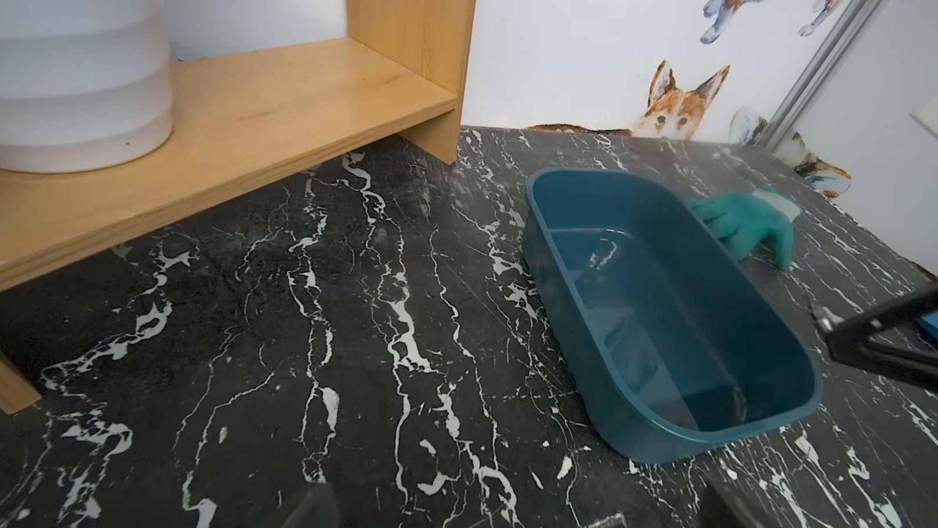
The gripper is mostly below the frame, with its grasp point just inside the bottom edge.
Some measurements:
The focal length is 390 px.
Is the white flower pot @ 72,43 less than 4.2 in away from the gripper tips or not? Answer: No
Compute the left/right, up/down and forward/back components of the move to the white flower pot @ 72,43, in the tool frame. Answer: 7.8 in left / 3.9 in up / 5.3 in forward
